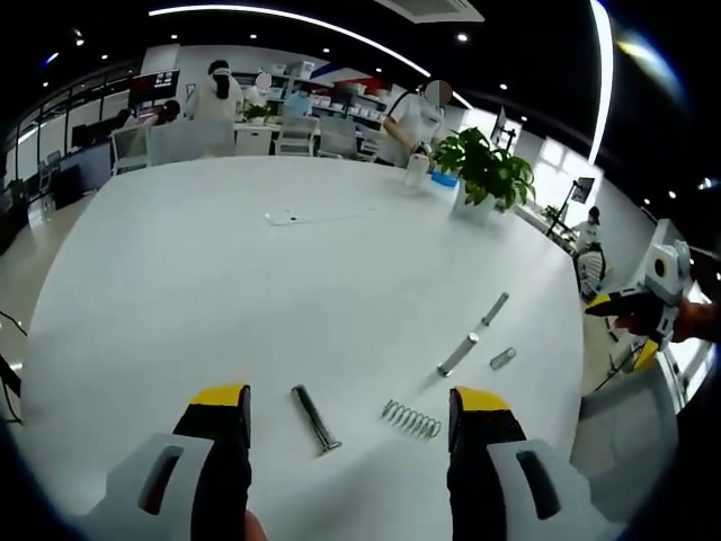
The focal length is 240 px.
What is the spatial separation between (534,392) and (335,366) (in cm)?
26.6

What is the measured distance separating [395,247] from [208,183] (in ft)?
1.602

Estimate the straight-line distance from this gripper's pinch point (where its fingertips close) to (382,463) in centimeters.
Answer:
8.8

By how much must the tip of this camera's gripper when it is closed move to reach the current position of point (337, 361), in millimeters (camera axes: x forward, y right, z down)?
(97, -20, 16)

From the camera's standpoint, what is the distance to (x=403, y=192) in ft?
2.642

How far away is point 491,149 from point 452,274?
0.569 m

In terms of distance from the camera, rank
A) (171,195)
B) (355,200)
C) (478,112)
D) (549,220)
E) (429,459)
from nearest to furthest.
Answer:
(429,459) < (171,195) < (355,200) < (549,220) < (478,112)

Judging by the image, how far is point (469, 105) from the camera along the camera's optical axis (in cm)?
434.0

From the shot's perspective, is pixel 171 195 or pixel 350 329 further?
pixel 171 195

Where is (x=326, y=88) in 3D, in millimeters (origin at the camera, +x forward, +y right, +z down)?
(4235, -671, -4533)

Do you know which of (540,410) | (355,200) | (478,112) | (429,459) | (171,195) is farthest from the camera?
(478,112)

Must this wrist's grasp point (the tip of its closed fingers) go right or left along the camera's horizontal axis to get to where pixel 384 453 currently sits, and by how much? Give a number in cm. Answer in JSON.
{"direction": "right", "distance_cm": 2.0}

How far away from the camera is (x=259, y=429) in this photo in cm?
14.3

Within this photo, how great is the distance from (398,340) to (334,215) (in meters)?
0.311

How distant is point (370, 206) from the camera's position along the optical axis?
22.43 inches

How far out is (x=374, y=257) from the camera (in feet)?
1.243

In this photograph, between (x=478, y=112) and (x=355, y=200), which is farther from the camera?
(x=478, y=112)

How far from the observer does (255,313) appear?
9.05 inches

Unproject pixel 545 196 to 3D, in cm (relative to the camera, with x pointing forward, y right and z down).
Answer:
(367.4, 412.8, -182.3)

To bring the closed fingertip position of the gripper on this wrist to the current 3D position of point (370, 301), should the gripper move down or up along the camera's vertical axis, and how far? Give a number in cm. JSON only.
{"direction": "up", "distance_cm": 3.3}

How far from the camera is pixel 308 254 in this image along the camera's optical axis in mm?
338

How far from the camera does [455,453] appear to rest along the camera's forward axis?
70 millimetres

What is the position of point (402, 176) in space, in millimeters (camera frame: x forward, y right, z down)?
(1099, 241, -526)

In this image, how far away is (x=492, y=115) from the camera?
4011 millimetres

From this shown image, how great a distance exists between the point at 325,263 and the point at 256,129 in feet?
8.856

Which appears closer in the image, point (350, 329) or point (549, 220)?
point (350, 329)

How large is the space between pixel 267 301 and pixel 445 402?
0.213m
